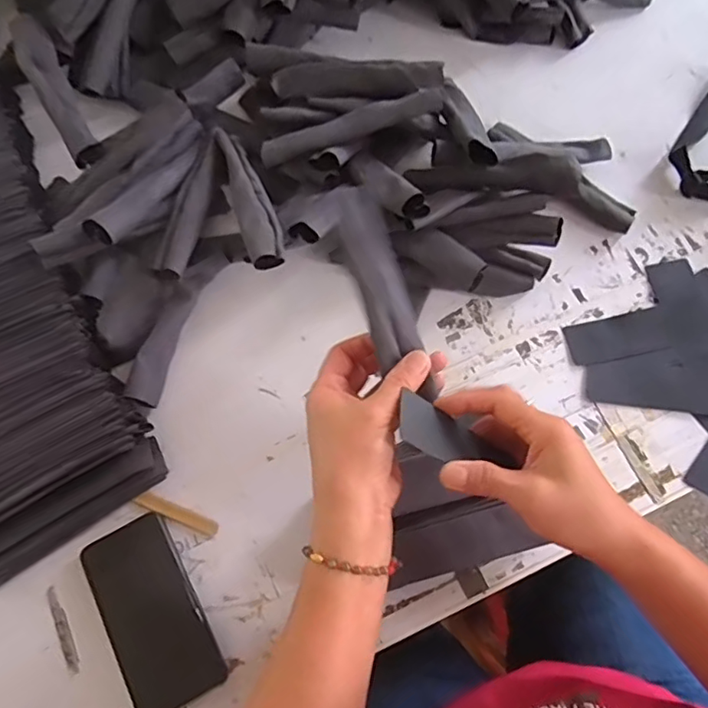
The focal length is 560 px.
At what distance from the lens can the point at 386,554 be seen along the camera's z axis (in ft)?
1.184

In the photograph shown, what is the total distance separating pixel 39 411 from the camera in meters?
0.529

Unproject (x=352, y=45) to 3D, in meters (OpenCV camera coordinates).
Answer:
(0.004, -0.362, 0.737)

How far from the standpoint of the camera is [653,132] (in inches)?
25.34

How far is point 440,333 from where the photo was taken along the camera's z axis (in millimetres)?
573

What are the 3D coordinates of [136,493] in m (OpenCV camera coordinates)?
(-0.201, 0.135, 0.537)

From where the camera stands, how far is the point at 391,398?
0.370m

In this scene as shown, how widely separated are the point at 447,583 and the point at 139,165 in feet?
1.714

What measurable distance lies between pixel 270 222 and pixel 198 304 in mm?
115

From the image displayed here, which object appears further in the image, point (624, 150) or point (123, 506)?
point (624, 150)

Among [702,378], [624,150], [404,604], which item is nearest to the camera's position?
[404,604]

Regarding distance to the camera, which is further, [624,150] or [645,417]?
[624,150]

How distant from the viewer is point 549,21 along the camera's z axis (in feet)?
2.258

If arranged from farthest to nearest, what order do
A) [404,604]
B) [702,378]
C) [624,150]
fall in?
[624,150] > [702,378] > [404,604]

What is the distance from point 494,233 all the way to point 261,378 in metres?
0.271

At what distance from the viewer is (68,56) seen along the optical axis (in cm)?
70.4

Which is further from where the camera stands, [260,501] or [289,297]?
[289,297]

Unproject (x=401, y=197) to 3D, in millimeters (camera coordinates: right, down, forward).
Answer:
(47, -140, 543)

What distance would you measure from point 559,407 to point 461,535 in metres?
0.173

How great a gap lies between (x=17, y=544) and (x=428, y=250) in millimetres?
466

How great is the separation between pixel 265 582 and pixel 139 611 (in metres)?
0.110

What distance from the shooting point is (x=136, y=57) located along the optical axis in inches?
29.25

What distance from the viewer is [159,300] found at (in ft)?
1.966
